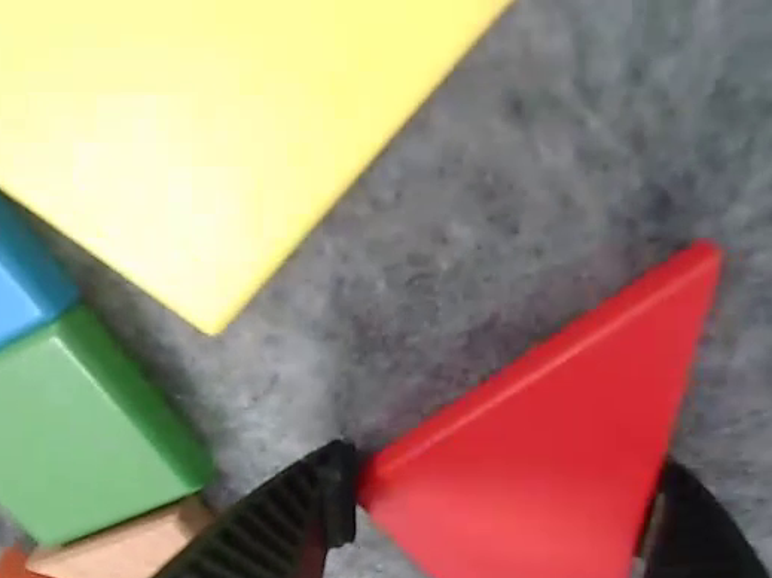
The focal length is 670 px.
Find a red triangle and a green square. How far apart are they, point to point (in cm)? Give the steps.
Red triangle: pixel (516, 494), depth ~ 11.2 cm
Green square: pixel (57, 422), depth ~ 10.7 cm
Gap across the image ~ 7.5 cm
Depth gap = 11.2 - 10.7 = 0.5 cm
Distance = sqrt(gap across the image**2 + depth gap**2) = sqrt(7.5**2 + 0.5**2) = 7.5 cm
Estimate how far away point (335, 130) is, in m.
0.09
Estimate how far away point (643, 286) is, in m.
0.10
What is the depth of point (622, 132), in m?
0.09
